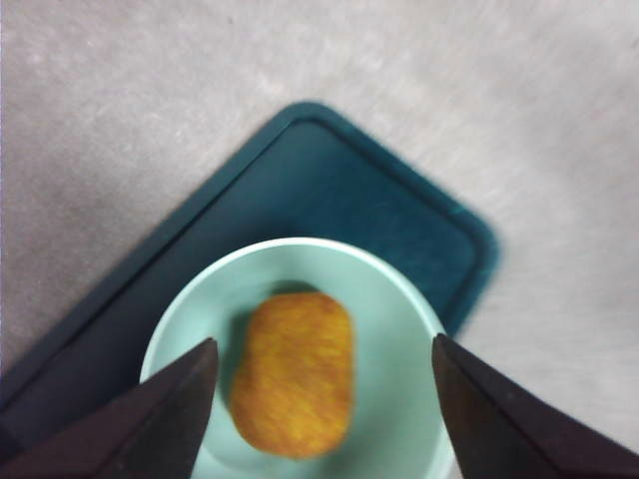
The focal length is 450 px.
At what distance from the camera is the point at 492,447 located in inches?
3.43

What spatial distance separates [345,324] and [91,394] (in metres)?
0.12

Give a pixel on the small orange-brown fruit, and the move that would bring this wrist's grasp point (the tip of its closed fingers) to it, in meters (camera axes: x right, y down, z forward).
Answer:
(293, 372), offset (-0.015, 0.026, 0.066)

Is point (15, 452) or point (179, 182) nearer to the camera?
point (15, 452)

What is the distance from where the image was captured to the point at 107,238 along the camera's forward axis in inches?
9.65

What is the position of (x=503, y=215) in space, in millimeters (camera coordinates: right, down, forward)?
(113, -16, 290)

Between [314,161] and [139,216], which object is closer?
[139,216]

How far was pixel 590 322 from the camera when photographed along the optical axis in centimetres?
27.2

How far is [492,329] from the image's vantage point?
0.26m

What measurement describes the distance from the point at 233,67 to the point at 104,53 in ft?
0.26

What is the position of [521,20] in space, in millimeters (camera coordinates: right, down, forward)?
(154, -175, 362)

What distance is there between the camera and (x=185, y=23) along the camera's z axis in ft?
1.01

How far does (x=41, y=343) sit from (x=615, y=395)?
30.3 cm

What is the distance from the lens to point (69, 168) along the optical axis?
25.7cm

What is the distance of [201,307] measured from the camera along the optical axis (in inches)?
7.91

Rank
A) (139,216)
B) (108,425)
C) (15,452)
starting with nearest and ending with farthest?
(108,425)
(15,452)
(139,216)

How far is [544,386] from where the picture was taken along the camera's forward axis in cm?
25.2

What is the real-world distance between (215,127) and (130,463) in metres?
0.23
